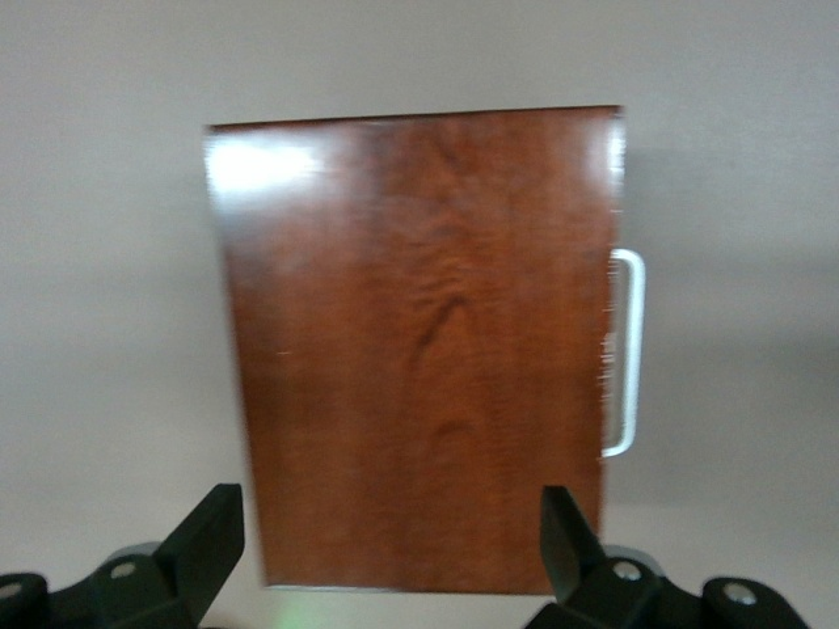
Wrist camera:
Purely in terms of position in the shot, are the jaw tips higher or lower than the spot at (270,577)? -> Higher.
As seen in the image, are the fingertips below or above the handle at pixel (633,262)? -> Below.
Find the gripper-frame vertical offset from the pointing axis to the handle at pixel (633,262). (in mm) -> 86 mm up.
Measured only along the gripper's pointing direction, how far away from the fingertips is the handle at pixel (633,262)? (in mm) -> 223 mm.
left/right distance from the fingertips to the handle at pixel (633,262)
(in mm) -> 167 mm to the right.
